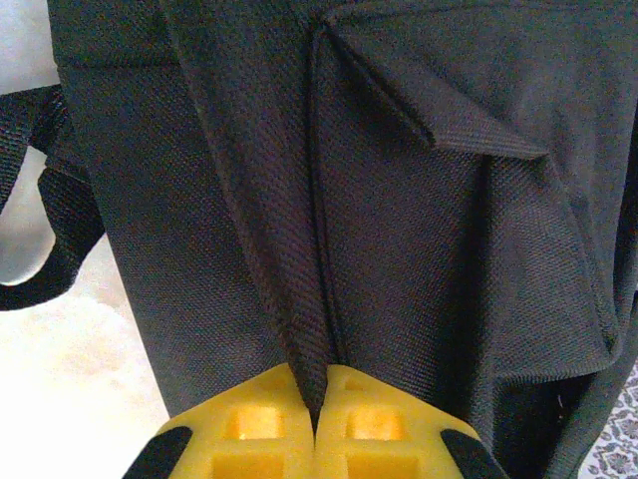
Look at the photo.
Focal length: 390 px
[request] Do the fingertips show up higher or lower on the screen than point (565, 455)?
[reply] Higher.
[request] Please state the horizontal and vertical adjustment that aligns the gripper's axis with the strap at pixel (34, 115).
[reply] Left: 3.5 in, up: 2.1 in.
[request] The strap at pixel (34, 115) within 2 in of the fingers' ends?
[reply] No.
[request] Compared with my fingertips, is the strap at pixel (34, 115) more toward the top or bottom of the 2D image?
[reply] Top.
